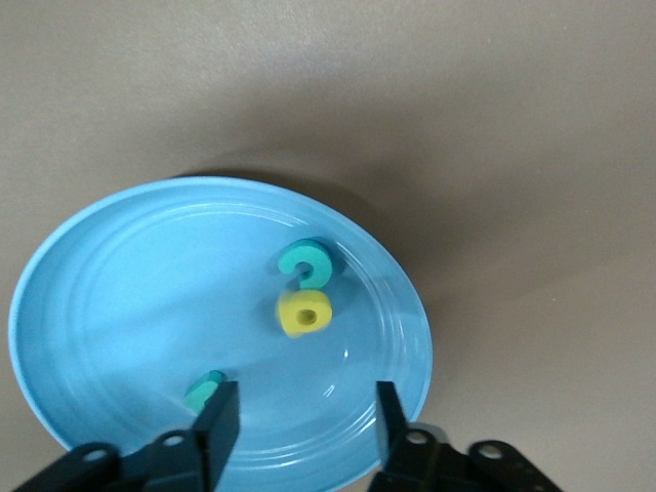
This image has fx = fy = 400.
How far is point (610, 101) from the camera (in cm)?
17.5
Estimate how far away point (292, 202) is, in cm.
15.9
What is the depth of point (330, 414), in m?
0.223
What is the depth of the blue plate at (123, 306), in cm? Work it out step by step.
Actual span ≈ 18.9 cm
Opposite edges: (21, 275), (427, 389)
Span in the image = √((427 - 21)² + (389 - 275)²) = 422 px
Distance = focal length × actual span / span in the image = 400 × 18.9 / 422 = 17.9 cm
